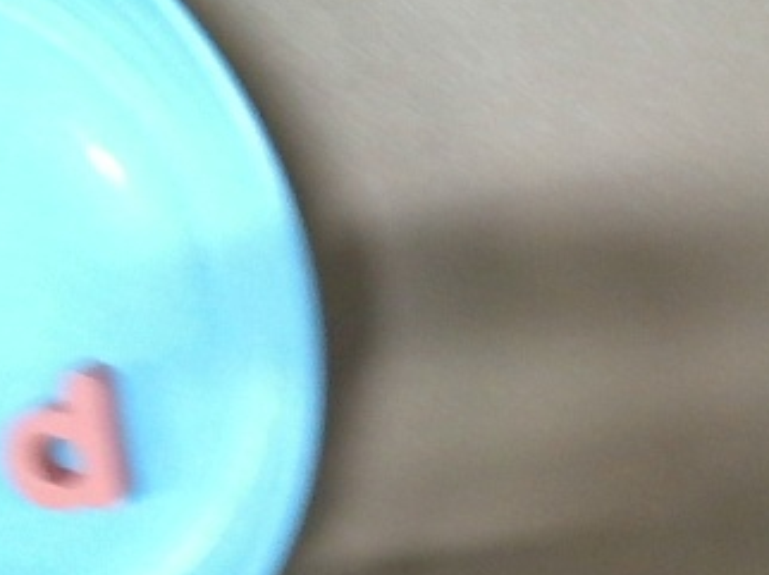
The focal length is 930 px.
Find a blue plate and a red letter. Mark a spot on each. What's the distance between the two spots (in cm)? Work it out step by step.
Blue plate: at (32, 375), depth ≈ 20.3 cm
Red letter: at (84, 418), depth ≈ 20.0 cm
Difference across the image ≈ 1.6 cm
Depth difference = 20.3 − 20.0 = 0.3 cm
Straight-line distance = √(difference across the image² + depth difference²) = √(1.6² + 0.3²) = 1.6 cm
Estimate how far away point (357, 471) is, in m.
0.209
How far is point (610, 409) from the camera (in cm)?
20.2
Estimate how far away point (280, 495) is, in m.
0.187
